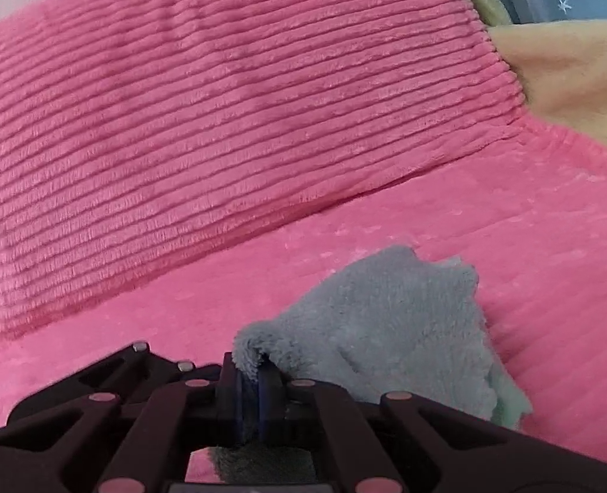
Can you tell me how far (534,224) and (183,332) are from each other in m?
0.30

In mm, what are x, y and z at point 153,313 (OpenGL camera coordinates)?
(-141, -62, -400)

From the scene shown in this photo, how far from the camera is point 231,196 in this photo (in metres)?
0.47

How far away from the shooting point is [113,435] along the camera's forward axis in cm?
7.6

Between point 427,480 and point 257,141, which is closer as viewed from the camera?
point 427,480

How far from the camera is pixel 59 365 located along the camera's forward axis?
36.9 cm

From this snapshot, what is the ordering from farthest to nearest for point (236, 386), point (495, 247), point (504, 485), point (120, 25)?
point (120, 25) → point (495, 247) → point (236, 386) → point (504, 485)

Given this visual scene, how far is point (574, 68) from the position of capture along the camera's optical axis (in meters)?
0.38

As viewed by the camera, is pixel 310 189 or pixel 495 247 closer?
pixel 495 247

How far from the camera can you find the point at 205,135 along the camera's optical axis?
463mm

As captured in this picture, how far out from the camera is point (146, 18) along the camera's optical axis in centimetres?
45.0

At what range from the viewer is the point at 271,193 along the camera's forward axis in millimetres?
477

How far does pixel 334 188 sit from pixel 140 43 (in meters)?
0.28

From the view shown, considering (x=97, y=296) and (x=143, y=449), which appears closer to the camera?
(x=143, y=449)

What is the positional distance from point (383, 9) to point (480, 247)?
32.5cm

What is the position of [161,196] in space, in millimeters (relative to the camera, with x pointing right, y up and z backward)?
(-154, 56, -466)

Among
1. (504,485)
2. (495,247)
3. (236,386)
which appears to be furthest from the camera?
(495,247)

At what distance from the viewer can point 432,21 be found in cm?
48.0

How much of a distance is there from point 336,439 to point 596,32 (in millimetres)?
448

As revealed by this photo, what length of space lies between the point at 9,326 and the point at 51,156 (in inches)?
8.92

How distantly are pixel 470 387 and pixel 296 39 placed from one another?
440mm

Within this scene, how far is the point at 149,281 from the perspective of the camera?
480 millimetres

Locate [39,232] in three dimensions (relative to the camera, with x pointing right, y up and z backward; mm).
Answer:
(-309, 21, -457)
